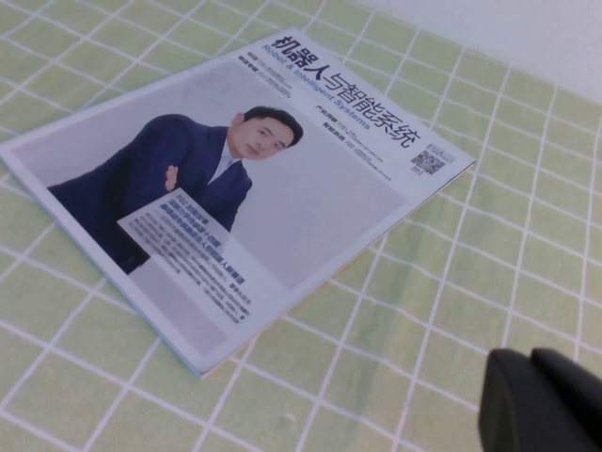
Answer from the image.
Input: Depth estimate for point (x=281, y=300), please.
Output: 36.5cm
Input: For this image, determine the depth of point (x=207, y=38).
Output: 51.5cm
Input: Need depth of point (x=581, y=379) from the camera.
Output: 10.0cm
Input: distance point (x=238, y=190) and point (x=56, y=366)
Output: 16.9cm
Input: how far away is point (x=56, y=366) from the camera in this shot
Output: 31.2cm
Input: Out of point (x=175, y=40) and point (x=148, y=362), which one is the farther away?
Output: Point (x=175, y=40)
